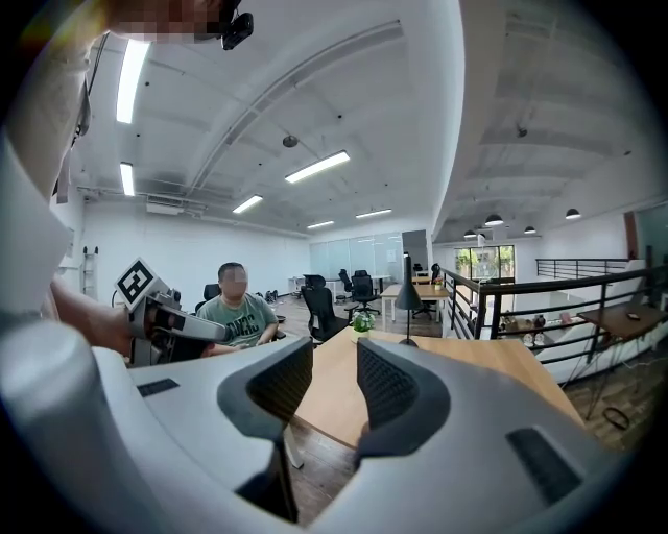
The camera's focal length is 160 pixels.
What's the z-distance of pixel (347, 135) from the camera (meters)? Tell me briefly.
It's 2.49 m away.
How far into the scene is pixel (365, 255), counting from the camera (meters)? Tell me briefly.
I'd say 6.08 m.
Estimate the camera's range to pixel (242, 360). In meters, please. Tell me briefly.
0.06 m or so.
Of the two, pixel (365, 119) and pixel (336, 136), which is closest to the camera? Tell me briefly.
pixel (365, 119)
